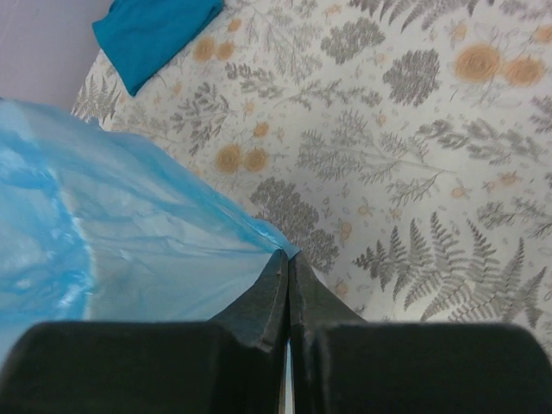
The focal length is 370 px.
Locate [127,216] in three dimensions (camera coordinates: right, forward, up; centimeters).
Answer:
(-7.3, 18.7, -0.4)

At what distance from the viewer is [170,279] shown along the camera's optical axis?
0.185 metres

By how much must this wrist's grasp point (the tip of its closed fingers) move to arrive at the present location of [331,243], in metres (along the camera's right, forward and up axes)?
(0.051, 0.227, -0.017)

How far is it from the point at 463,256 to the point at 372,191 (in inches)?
4.05

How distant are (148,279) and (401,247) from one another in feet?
0.782

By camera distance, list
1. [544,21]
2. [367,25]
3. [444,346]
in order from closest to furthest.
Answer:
[444,346]
[544,21]
[367,25]

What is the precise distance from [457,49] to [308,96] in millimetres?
160

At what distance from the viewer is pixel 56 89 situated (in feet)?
2.180

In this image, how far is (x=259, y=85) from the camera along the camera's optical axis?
468 mm

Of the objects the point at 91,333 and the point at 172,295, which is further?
the point at 172,295

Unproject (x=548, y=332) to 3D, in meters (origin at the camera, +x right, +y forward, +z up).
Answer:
(0.209, 0.274, -0.097)

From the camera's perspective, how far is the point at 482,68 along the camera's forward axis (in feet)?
1.122

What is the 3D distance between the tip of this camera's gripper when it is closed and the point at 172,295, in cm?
7.0

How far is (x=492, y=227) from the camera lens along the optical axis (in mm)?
308

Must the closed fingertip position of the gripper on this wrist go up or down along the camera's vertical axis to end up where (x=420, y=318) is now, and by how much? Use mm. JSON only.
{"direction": "down", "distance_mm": 78}

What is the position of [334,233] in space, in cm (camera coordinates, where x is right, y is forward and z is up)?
(5.9, 37.7, -2.7)

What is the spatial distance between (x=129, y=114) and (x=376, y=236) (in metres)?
0.427

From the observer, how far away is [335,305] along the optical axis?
88mm

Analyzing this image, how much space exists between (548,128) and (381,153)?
14.3 cm

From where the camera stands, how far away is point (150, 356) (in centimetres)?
3.2

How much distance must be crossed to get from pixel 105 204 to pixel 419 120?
0.971 ft

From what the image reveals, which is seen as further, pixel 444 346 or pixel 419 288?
pixel 419 288

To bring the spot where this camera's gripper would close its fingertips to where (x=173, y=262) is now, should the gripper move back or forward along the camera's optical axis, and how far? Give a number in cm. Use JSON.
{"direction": "forward", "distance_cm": 3.6}

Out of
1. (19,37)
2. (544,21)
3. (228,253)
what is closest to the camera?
(228,253)

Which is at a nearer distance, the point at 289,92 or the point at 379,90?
the point at 379,90

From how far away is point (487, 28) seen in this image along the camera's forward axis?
13.70 inches

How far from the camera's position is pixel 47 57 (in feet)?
2.097
